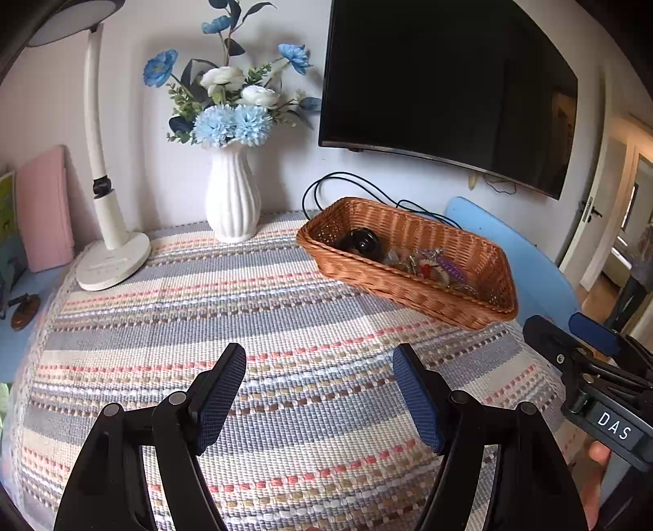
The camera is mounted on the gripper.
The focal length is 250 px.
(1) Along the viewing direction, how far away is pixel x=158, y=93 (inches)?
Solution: That's 10.9 inches.
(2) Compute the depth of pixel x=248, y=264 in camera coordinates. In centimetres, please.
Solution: 35.7 centimetres.
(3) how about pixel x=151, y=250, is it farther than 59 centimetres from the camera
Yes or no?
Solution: No
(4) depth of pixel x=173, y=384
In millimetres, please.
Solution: I'd estimate 198 millimetres.
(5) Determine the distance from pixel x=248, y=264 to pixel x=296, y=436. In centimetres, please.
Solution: Close to 25.0 centimetres.
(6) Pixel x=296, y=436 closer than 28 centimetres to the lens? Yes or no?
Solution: Yes
